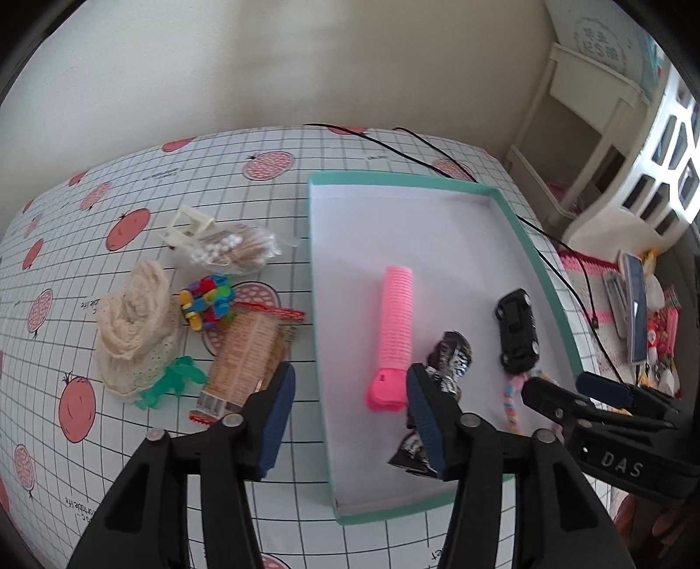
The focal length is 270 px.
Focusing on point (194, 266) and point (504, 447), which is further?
point (194, 266)

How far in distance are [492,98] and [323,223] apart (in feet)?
1.451

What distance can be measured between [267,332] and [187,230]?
160 millimetres

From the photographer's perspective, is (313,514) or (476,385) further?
(476,385)

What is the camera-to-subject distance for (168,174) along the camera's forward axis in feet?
0.943

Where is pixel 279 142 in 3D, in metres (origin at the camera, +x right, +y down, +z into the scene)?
(-0.100, -0.230, 0.331)

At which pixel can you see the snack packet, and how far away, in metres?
[246,363], 0.159 metres

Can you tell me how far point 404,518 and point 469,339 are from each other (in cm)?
14.8

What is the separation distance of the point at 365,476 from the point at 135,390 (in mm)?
175

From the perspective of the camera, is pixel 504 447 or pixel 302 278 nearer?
pixel 504 447

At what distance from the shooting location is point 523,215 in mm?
304

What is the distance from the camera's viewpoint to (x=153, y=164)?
0.990ft

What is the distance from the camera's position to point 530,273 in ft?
0.780

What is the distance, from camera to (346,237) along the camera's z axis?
0.243 metres

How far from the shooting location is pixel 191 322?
0.553 ft

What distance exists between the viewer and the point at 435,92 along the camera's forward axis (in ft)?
1.172

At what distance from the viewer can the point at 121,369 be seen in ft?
0.451

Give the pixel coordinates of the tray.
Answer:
[396, 181]

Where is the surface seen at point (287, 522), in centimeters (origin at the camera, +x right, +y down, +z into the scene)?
(-4.1, 14.7, 13.0)
